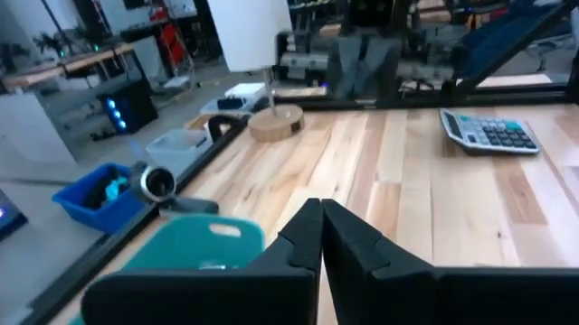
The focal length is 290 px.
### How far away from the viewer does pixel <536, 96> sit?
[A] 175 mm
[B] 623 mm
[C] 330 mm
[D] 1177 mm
[B] 623 mm

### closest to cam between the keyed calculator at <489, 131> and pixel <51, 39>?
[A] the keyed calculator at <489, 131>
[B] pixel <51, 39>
[A] the keyed calculator at <489, 131>

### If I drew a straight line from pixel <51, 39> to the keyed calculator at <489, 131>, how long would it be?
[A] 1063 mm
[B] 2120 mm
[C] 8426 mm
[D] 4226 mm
[D] 4226 mm

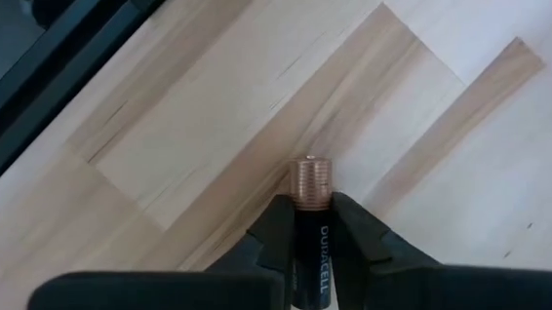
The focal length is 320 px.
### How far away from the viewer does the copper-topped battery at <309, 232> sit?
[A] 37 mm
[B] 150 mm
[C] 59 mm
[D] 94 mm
[D] 94 mm

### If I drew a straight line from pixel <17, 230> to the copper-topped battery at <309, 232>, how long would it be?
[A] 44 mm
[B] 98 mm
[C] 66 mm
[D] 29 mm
[B] 98 mm

